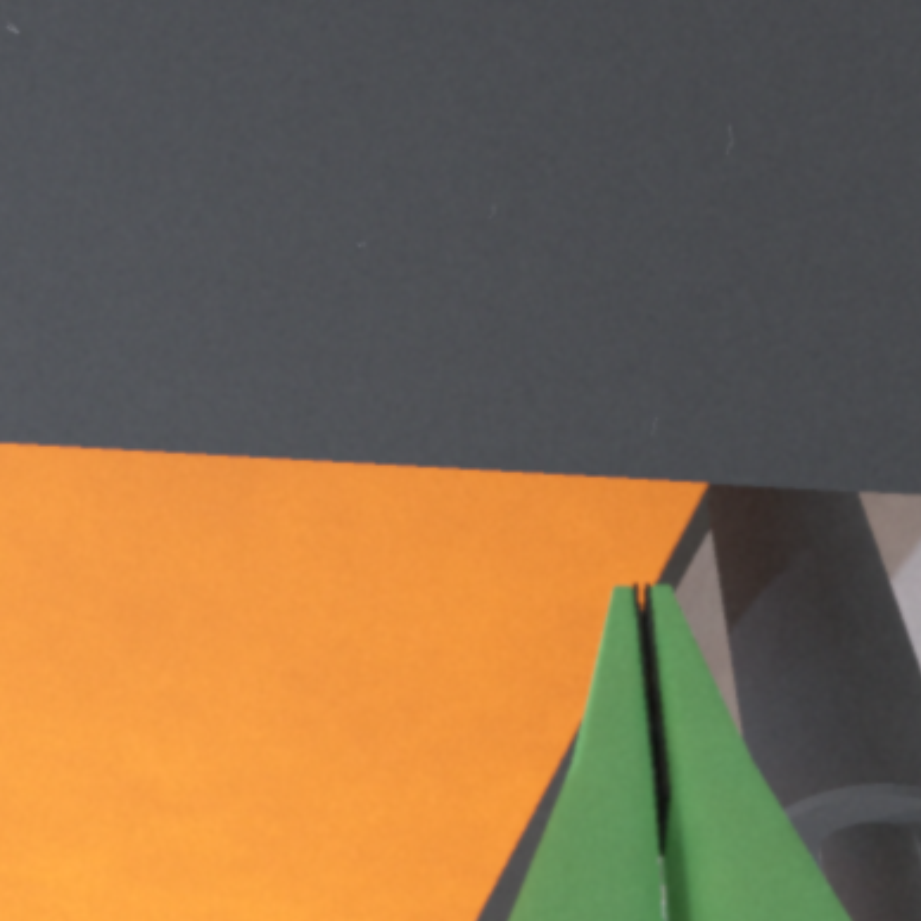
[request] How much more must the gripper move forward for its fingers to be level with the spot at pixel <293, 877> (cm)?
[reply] 13.8
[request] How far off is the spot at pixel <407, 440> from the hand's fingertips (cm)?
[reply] 16.2
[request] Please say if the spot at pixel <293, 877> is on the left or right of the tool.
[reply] left
